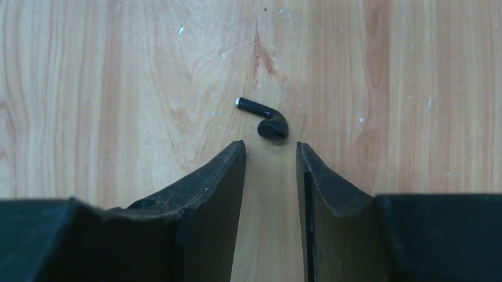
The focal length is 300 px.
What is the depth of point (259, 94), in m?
0.156
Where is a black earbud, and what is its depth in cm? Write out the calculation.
Position in the image: (272, 127)
Opposite edges: (244, 98), (284, 138)
Span in pixels = sqrt((284 - 244)**2 + (138 - 98)**2) = 57 px
Real span ~ 3.0 cm
Depth = focal length * real span / span in pixels = 300 * 3.0 / 57 = 15.8 cm
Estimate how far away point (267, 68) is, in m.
0.156
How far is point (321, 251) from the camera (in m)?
0.071
